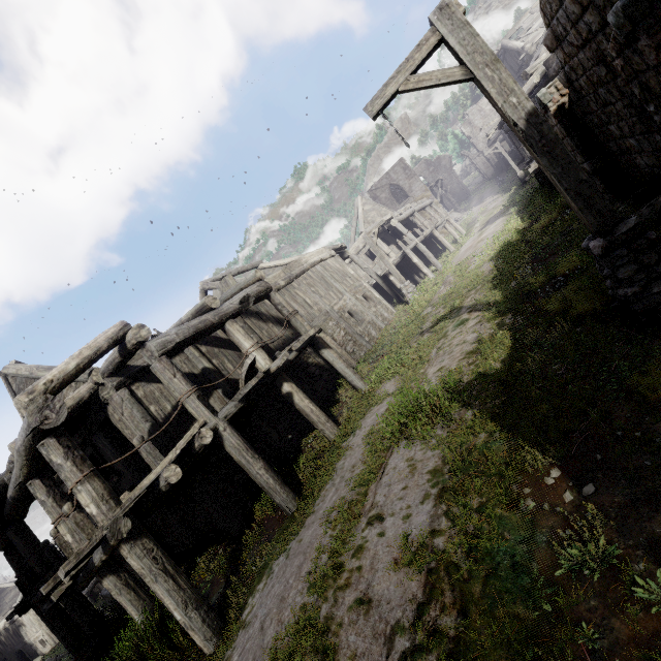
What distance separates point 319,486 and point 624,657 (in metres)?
5.27

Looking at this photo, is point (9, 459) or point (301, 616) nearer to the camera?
point (301, 616)

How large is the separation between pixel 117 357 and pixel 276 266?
14.8 meters

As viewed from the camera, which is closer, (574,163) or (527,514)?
(527,514)

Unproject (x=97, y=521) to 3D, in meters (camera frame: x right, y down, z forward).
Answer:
(-3.76, 3.08, 5.34)

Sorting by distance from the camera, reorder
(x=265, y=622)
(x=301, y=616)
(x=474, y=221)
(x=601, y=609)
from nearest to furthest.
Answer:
1. (x=601, y=609)
2. (x=301, y=616)
3. (x=265, y=622)
4. (x=474, y=221)

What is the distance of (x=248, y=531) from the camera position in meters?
7.61

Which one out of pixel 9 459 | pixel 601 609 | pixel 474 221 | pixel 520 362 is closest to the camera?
pixel 601 609

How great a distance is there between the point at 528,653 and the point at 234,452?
19.0 feet

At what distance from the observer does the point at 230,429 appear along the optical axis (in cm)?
718

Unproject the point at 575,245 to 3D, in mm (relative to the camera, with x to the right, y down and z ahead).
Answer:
(6227, -2163, 8391)

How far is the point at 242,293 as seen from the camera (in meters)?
10.0

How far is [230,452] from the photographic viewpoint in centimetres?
707

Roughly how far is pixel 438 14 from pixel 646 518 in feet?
18.9

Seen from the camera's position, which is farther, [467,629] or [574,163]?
[574,163]

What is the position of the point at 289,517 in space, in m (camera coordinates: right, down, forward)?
(-0.85, 3.90, 6.87)

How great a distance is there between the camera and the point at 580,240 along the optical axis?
834cm

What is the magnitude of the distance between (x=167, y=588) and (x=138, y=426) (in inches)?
163

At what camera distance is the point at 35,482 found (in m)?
6.89

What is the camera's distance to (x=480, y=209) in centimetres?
3700

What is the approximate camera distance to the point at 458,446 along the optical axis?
15.3ft

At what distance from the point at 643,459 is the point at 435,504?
2099mm

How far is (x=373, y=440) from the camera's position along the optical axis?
21.6 feet
